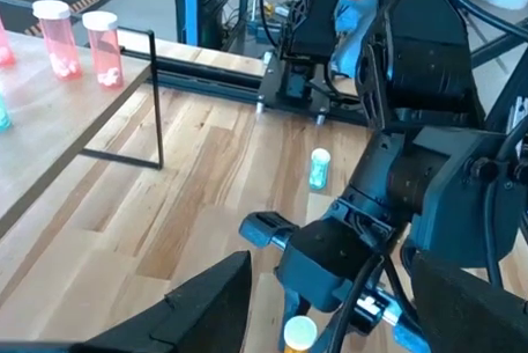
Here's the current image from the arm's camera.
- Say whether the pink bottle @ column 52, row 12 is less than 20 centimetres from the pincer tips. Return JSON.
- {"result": false}
